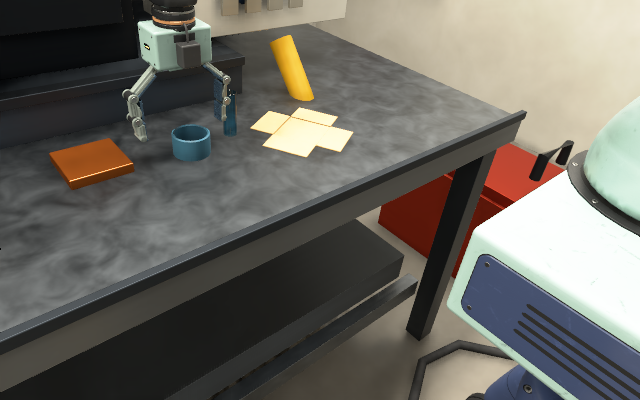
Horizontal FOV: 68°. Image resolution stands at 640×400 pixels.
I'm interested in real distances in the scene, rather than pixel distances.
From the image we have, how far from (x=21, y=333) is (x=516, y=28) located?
2696mm

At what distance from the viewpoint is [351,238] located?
4.592 feet

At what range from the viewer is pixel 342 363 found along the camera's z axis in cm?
144.5

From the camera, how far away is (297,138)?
3.038 ft

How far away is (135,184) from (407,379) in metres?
1.037

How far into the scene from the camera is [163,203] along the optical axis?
725mm

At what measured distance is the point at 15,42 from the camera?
0.797 metres

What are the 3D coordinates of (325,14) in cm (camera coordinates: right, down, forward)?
(1.4, -47.7, 121.4)

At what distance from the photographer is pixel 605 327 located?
26.4 cm

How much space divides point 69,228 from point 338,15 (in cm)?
88.2

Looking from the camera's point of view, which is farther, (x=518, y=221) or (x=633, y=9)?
(x=633, y=9)

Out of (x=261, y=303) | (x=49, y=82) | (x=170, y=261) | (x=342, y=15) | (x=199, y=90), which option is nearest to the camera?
(x=170, y=261)

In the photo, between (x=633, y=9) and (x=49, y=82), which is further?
(x=633, y=9)

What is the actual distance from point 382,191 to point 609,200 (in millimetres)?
522

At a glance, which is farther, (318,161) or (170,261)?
(318,161)

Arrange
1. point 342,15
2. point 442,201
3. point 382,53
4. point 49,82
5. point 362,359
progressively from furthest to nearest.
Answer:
point 382,53 → point 442,201 → point 362,359 → point 342,15 → point 49,82

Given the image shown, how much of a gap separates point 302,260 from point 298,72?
0.513 m

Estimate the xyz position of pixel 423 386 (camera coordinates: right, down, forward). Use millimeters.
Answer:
(309, 556, 1408)

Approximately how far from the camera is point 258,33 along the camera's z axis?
1440mm

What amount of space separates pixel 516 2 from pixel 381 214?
4.777ft

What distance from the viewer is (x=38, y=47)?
0.823 metres

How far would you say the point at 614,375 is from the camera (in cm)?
26.8

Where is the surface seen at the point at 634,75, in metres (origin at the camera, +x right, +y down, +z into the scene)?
(1.473, -0.583, 2.210)
